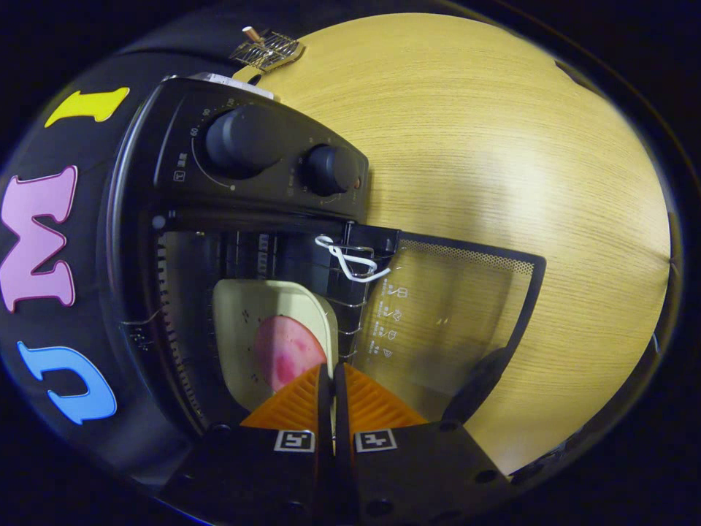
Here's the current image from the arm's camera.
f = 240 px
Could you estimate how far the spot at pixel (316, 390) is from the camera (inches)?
4.3

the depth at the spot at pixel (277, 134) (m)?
0.090

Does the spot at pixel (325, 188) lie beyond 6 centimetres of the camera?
Yes.

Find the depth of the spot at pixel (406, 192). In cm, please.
19.8

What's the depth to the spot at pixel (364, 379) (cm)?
12.4

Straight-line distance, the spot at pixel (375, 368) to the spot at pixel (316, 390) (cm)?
13.7

